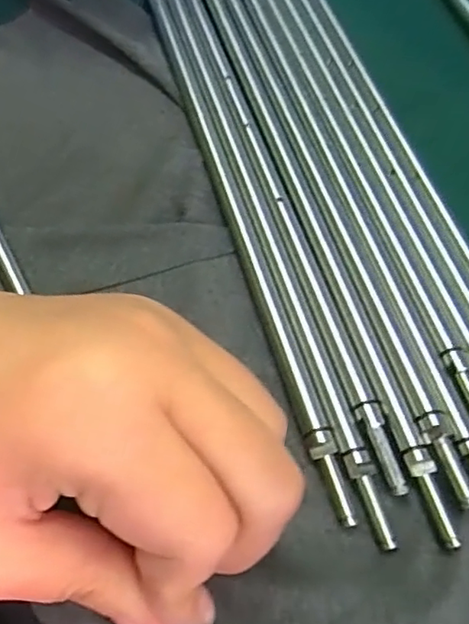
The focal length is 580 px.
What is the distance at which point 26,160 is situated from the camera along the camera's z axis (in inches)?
8.99

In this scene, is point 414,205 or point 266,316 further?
point 414,205

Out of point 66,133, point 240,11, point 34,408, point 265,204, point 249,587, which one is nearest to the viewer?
point 34,408

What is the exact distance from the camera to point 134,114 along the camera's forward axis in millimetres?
246

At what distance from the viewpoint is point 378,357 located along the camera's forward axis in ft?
0.586

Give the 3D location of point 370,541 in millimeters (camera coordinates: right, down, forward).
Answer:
(37, 62, 155)

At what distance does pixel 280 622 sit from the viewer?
0.459 ft

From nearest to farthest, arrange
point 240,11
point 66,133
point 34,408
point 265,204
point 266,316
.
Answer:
1. point 34,408
2. point 266,316
3. point 265,204
4. point 66,133
5. point 240,11

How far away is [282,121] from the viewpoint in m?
0.230

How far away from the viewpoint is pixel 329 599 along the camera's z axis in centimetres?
14.1

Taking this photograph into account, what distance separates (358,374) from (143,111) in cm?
14.4

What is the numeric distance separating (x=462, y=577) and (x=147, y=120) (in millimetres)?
198

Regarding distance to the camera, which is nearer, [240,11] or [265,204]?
[265,204]

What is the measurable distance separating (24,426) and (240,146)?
0.498ft

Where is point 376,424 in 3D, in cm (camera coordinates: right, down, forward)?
(4.1, 3.2, 16.7)

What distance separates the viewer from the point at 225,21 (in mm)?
264

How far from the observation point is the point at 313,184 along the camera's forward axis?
8.38 inches

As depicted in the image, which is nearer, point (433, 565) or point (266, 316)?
point (433, 565)

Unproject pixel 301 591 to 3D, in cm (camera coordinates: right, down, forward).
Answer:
(1.7, 7.0, 14.2)

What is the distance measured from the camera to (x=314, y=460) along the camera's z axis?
16.4 cm

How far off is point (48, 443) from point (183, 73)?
188 mm

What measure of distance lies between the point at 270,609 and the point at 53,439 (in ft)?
0.249

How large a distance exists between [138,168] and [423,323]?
119 mm
